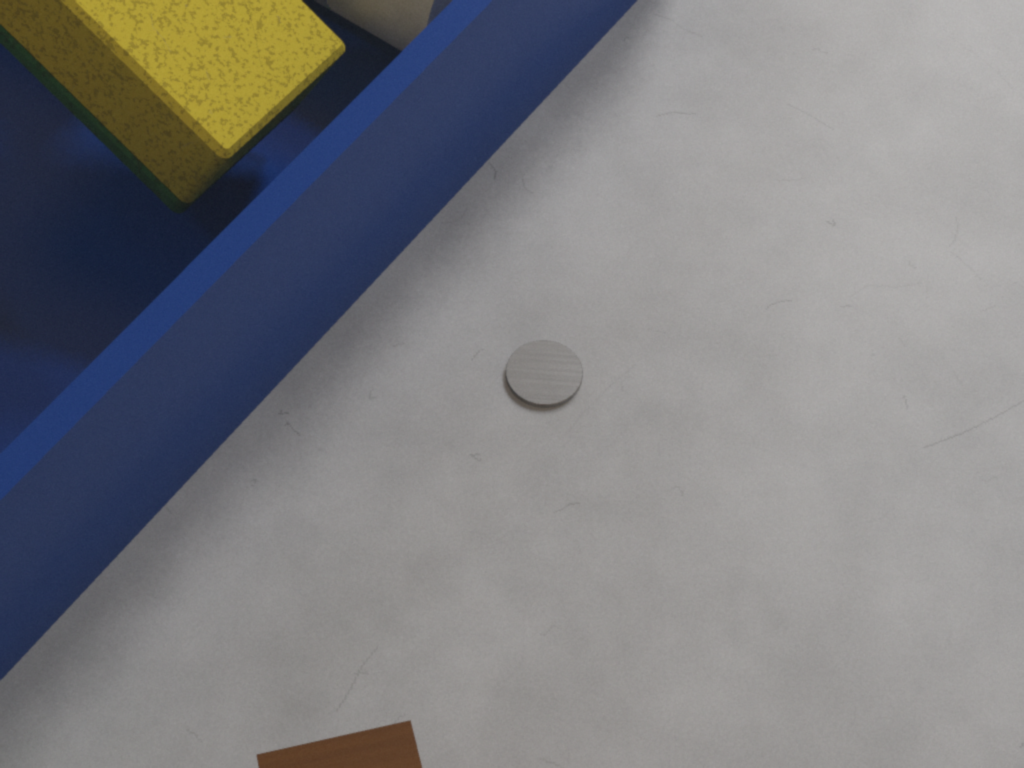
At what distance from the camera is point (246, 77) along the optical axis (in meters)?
0.648

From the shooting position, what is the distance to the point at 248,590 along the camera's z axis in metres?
0.632

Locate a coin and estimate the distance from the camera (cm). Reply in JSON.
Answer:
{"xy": [544, 373], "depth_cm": 67.1}

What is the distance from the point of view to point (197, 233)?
69.4 cm

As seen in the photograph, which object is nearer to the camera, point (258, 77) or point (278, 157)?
point (258, 77)

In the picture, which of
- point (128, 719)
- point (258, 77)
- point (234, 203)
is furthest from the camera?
point (234, 203)

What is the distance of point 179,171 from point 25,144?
0.086 metres

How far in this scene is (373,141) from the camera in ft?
2.083

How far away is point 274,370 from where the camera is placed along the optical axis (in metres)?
0.661

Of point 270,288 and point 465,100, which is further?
point 465,100

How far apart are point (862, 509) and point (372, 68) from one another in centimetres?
21.8

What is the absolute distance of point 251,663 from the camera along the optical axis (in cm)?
62.0

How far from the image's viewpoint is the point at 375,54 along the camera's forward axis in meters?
0.735

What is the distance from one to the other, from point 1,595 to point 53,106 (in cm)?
19.6

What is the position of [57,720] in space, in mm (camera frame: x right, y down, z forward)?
(-123, 91, 609)

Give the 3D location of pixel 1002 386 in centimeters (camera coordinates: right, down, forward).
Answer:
(14.8, 0.1, 67.5)

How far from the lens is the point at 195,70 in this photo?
2.100 ft

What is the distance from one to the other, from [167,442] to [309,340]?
6.5cm
